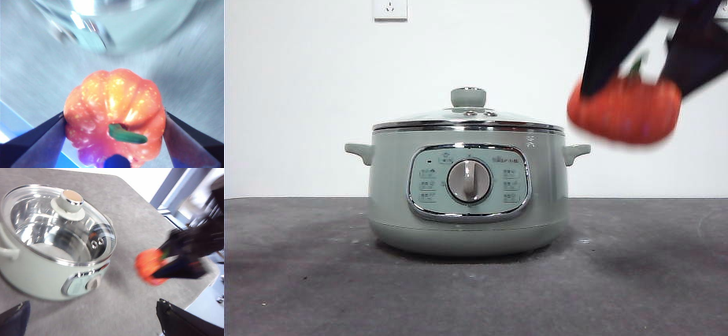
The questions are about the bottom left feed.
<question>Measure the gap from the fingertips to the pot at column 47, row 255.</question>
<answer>19.9 cm</answer>
